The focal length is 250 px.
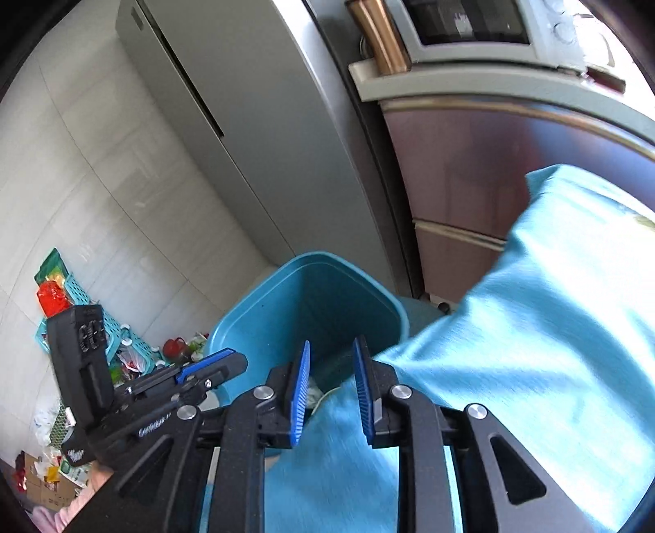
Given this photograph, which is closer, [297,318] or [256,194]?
[297,318]

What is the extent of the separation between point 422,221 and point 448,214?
0.086 metres

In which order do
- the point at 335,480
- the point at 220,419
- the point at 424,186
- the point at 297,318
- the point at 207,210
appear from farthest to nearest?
the point at 207,210 > the point at 424,186 > the point at 297,318 > the point at 335,480 > the point at 220,419

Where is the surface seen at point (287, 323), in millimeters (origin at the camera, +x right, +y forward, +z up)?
(-61, 362, -58)

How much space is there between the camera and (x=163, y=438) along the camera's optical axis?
53 mm

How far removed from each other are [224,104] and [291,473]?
2.617 ft

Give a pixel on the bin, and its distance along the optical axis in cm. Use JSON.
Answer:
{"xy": [328, 295], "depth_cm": 34.4}

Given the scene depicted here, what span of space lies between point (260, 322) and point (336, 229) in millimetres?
468

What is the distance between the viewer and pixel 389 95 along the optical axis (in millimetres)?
379

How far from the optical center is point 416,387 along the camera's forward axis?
0.111 metres

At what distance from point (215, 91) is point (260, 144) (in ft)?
0.747

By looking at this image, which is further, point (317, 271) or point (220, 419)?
point (317, 271)

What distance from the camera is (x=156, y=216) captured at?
95.4 centimetres

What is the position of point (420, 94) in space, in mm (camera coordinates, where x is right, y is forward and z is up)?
(167, 342, 348)

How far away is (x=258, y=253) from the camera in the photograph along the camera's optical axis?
1430mm

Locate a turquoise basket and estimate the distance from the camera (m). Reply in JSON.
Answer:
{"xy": [115, 328], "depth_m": 0.830}

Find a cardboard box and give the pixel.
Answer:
[41, 488]

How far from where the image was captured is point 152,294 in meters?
1.052

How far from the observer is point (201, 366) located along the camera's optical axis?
169 mm

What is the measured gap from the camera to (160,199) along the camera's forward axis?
94.0 centimetres
